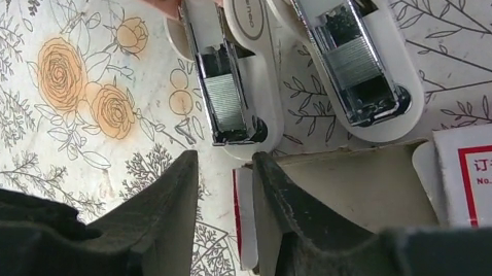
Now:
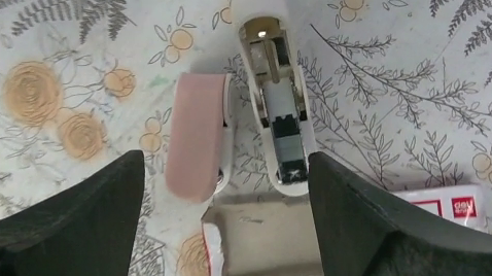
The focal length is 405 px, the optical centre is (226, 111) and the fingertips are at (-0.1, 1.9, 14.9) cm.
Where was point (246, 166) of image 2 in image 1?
[306, 108]
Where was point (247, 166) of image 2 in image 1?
[308, 108]
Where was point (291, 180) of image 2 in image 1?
[371, 118]
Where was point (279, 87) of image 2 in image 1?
out of view
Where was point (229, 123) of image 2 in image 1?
[255, 49]
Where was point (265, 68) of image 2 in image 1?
out of view
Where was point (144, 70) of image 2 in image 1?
[152, 11]
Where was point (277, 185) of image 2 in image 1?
[353, 130]
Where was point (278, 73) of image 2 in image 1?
out of view
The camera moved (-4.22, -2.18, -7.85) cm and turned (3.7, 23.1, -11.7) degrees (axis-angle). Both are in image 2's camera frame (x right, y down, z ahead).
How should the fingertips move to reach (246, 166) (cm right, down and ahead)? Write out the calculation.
Match in image 1: (306, 108)
Lens distortion: small
With the camera's turn undone = (306, 108) rotated by (-3.7, -23.1, 11.7) degrees = (138, 134)
Disparity in x = 138 − 246 = -108 px
Pixels from centre = 138 − 226 = -88 px
Depth = (focal length × move right − pixels from centre × move ahead) / disparity = (405 × (-4.22) − (-88) × (-7.85)) / (-108) = (-1709.1 − 690.8) / (-108) = -2399.9 / (-108) = 22.2 cm
Right of the camera = (x − centre x) × depth / focal length = (246 − 226) × 22.2 / 405 = 1.1 cm
Down from the camera = (y − centre y) × depth / focal length = (166 − 111) × 22.2 / 405 = 3.0 cm
From the fingertips = (right, down, depth) − fingertips = (1.1, 3.0, 22.2) − (-0.1, 1.9, 14.9) = (1.2, 1.1, 7.3) cm
Would closing now pinch that exact spot? no
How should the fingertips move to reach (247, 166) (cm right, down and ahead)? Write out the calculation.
Match in image 1: (308, 108)
Lens distortion: small
With the camera's turn undone = (308, 108) rotated by (-3.7, -23.1, 11.7) degrees = (140, 134)
Disparity in x = 140 − 247 = -107 px
Pixels from centre = 140 − 226 = -86 px
Depth = (focal length × move right − pixels from centre × move ahead) / disparity = (405 × (-4.22) − (-86) × (-7.85)) / (-107) = (-1709.1 − 675.1) / (-107) = -2384.2 / (-107) = 22.3 cm
Right of the camera = (x − centre x) × depth / focal length = (247 − 226) × 22.3 / 405 = 1.2 cm
Down from the camera = (y − centre y) × depth / focal length = (166 − 111) × 22.3 / 405 = 3.0 cm
From the fingertips = (right, down, depth) − fingertips = (1.2, 3.0, 22.3) − (-0.1, 1.9, 14.9) = (1.3, 1.1, 7.4) cm
Would closing now pinch that exact spot? no
